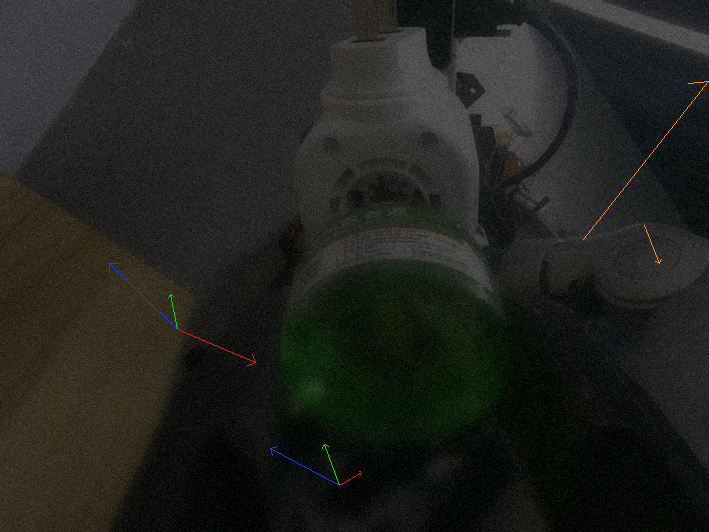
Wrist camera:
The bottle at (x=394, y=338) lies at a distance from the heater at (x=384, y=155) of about 0.05 meters.
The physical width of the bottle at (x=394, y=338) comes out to 0.04 meters.
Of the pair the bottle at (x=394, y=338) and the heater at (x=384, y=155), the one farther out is the heater.
